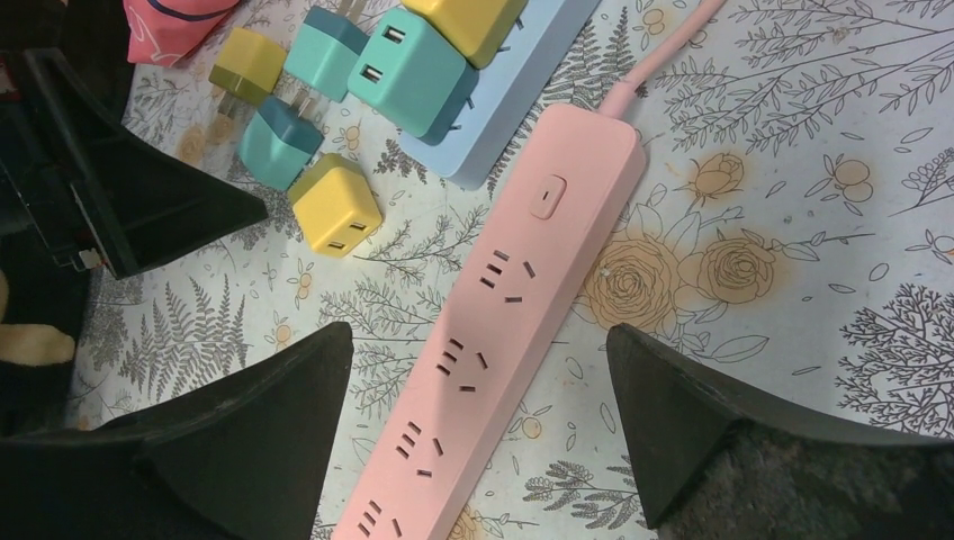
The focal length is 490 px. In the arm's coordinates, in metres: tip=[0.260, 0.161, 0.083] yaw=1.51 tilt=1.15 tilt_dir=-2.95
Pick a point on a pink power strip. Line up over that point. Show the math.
Pink power strip: at (529, 304)
Where the gripper would land: (546, 345)
Gap right in the picture ≈ -0.003 m
Gap up in the picture ≈ 0.016 m
Picture right, in the arm's axes = (cos(yaw), sin(yaw)) = (cos(1.51), sin(1.51)) = (0.061, 0.998)
Picture up, in the arm's axes = (-sin(yaw), cos(yaw)) = (-0.998, 0.061)
Move = gap right × picture right + gap up × picture up = -0.003 × (0.061, 0.998) + 0.016 × (-0.998, 0.061) = (-0.016, -0.002) m
Goal = tip + move = (0.260, 0.161) + (-0.016, -0.002) = (0.244, 0.159) m
Length of the move = √((-0.016)² + (-0.002)²) = 0.016 m
Already lined up (within 0.02 m)? 0.016 < 0.02, so yes
